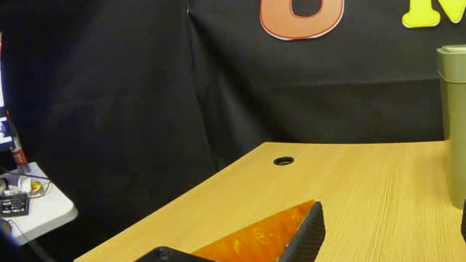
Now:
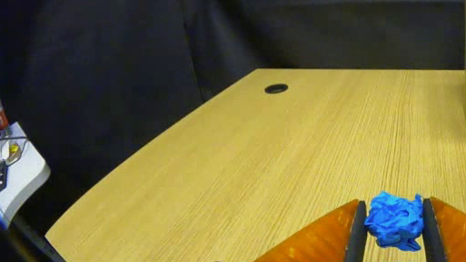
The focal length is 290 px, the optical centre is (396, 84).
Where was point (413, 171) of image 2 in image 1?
[399, 228]
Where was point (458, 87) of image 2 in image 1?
[441, 158]
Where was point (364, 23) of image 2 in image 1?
[360, 100]
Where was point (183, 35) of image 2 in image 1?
[196, 105]
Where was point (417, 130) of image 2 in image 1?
[405, 196]
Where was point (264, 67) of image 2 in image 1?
[272, 141]
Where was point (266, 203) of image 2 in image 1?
hidden
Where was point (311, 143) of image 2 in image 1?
hidden
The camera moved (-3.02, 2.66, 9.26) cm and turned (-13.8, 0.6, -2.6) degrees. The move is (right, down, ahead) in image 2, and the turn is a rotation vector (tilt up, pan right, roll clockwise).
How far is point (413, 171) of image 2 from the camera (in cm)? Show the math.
Same point in image 1: (399, 228)
Lens distortion: too large to triangulate
Depth by eye ≈ 35.1 cm
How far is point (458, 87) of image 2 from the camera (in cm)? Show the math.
Same point in image 1: (441, 158)
Lens distortion: too large to triangulate
Depth by eye ≈ 62.4 cm
